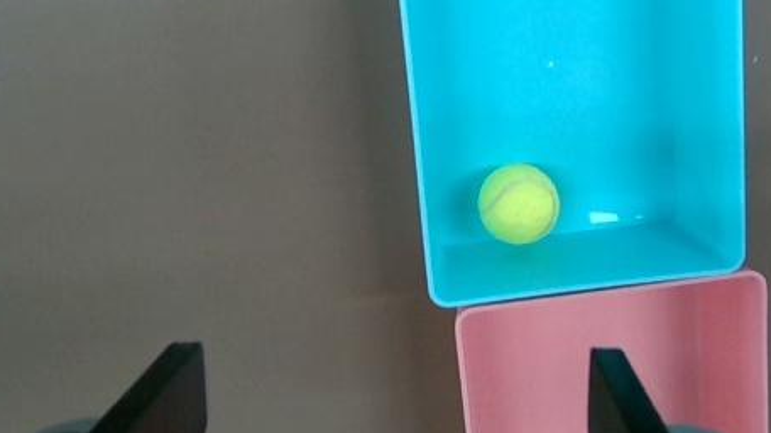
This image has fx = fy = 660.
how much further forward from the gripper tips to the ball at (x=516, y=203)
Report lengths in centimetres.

34.1

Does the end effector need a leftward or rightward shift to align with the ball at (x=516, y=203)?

right

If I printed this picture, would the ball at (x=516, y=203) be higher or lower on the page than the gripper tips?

higher

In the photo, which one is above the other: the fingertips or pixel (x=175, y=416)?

the fingertips

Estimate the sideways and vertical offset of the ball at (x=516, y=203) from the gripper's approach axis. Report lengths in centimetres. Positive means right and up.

(6.9, -4.1)

